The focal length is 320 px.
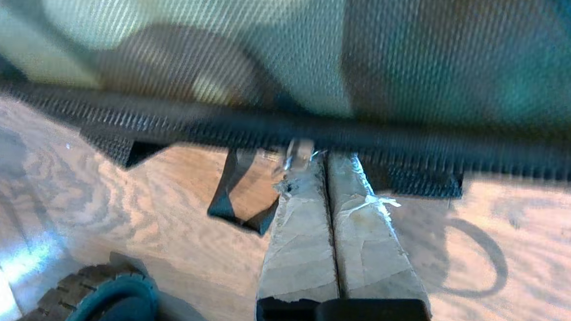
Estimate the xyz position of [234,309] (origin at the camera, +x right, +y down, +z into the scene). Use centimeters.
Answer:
(-6.2, 18.2, 38.0)

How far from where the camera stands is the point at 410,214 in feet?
0.81

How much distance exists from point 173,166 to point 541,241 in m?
0.32

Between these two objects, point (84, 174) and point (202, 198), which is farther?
point (84, 174)

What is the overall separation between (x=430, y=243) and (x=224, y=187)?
18.7cm

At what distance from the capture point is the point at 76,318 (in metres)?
0.33

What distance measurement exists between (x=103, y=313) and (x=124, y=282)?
0.134 ft

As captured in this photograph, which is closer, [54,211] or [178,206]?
[178,206]

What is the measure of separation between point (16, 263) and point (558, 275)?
2.572ft

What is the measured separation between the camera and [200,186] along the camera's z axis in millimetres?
326

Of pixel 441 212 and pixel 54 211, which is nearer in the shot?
pixel 441 212

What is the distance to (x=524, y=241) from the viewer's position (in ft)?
0.71

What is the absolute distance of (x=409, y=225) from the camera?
0.25m

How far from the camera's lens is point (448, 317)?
26.6 centimetres

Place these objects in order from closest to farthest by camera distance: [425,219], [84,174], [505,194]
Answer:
[505,194]
[425,219]
[84,174]

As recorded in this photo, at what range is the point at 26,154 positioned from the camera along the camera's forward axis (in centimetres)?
43.4

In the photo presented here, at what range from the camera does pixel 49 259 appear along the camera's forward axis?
1.732 feet

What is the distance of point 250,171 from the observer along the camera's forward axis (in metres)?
0.29

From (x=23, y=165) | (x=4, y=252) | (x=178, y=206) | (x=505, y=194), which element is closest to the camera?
(x=505, y=194)

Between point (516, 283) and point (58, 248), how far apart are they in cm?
59.8

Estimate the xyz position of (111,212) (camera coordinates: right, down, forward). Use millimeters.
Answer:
(-221, 67, 407)

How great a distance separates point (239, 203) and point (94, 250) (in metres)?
0.28

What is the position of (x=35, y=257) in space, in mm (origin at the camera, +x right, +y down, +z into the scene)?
(-425, 166, 545)
